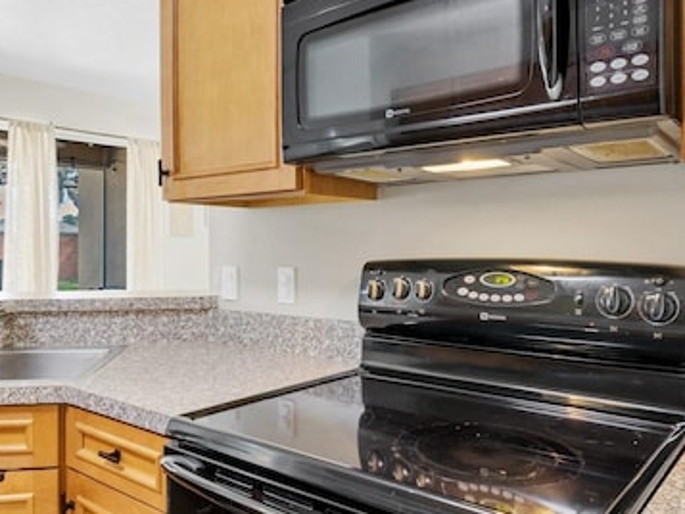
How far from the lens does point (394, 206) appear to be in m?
1.66

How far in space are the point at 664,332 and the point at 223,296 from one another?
1368mm

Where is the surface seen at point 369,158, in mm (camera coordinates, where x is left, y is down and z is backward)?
(-55, -207, -1284)

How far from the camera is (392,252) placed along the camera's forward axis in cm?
166

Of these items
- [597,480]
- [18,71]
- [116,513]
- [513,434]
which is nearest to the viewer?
[597,480]

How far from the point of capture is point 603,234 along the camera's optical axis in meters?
1.33

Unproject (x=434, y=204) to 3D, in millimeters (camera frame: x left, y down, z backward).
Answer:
(-236, -136, -1581)

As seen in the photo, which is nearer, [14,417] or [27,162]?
[14,417]

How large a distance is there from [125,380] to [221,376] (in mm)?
230

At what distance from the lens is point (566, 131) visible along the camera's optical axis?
1.02m

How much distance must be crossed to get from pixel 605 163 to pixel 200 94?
100cm

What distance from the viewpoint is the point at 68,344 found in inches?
77.9

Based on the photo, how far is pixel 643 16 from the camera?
3.00 ft

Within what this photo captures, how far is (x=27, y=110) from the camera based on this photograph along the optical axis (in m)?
4.81

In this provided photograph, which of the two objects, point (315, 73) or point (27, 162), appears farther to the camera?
point (27, 162)

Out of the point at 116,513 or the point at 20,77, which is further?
the point at 20,77

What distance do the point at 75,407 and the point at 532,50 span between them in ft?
4.00

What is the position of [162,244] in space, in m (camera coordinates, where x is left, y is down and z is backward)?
(1.79, -0.12, -5.99)

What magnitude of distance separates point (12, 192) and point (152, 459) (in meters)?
4.28

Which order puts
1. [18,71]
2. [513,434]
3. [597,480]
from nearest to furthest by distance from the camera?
[597,480] < [513,434] < [18,71]

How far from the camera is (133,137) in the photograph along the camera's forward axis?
222 inches

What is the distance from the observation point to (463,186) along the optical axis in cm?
153

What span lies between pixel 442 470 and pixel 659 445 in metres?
0.39
